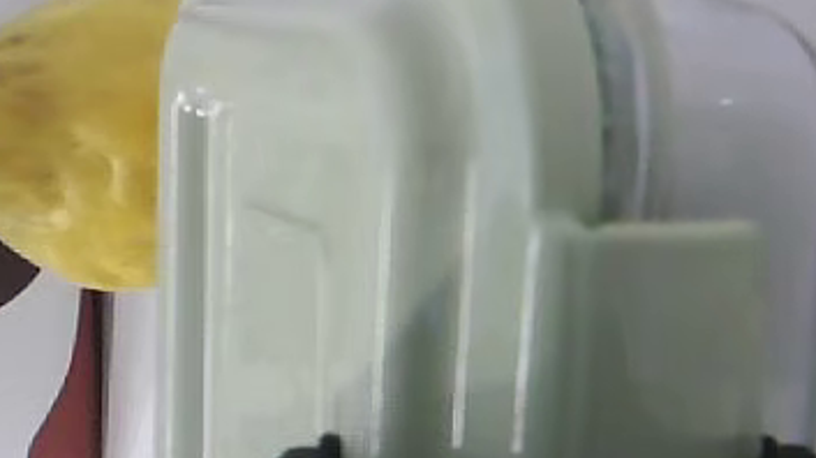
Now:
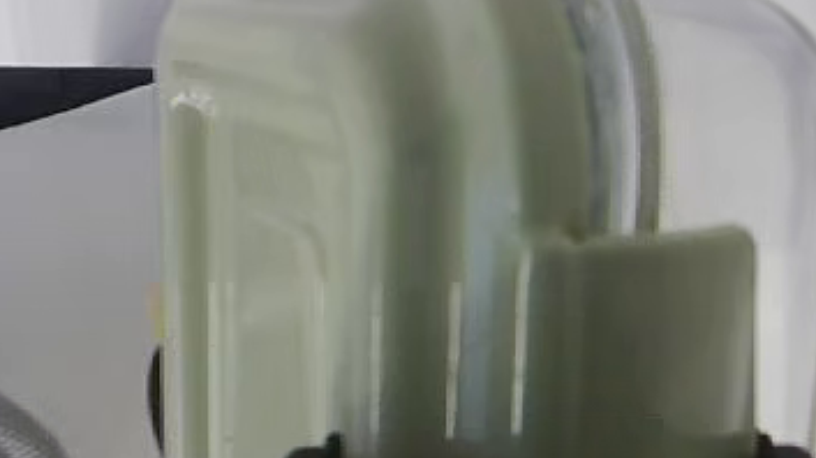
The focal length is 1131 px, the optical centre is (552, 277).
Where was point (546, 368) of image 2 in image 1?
moved
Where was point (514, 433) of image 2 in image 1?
moved
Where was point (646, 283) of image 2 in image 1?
moved
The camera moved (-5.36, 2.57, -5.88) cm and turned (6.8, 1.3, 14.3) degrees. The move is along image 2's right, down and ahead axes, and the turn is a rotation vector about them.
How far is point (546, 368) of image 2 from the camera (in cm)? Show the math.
In image 1: it moved, so can't triangulate
Estimated depth ~ 9.2 cm
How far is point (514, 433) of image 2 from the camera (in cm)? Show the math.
In image 1: it moved, so can't triangulate
Estimated depth ~ 9.4 cm
